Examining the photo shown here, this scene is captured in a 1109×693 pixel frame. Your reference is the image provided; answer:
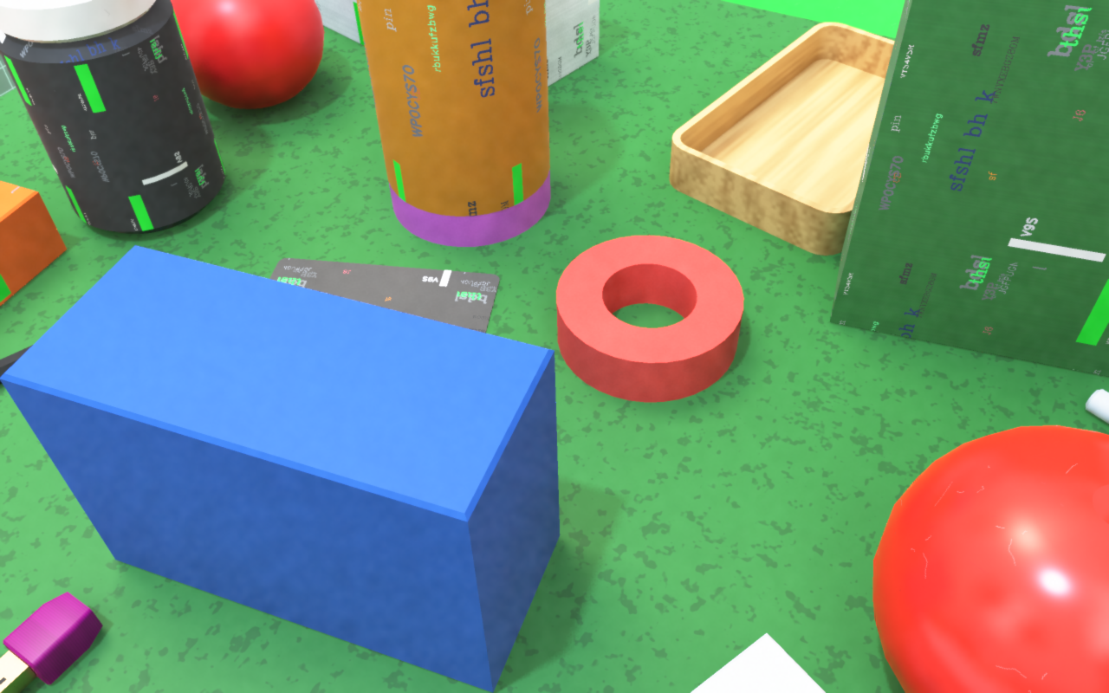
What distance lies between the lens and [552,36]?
1.442 feet

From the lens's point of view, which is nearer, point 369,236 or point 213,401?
point 213,401

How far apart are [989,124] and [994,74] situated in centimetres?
1.5

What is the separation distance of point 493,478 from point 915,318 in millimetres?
188

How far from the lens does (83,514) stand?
293mm

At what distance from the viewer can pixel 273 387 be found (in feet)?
0.72

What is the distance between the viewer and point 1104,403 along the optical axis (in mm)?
305

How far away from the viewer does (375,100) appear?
353 millimetres

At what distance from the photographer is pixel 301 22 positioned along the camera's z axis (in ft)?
1.37

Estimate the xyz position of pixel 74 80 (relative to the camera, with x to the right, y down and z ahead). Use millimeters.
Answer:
(-163, -91, 330)

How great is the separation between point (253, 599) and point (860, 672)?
16.3cm

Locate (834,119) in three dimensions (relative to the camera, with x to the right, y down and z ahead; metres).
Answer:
(0.123, -0.100, 0.427)

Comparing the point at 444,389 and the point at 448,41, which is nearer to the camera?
the point at 444,389

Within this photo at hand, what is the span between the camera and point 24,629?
0.831ft

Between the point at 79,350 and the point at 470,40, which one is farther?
the point at 470,40

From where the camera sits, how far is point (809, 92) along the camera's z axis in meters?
0.44

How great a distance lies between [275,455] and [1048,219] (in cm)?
23.0
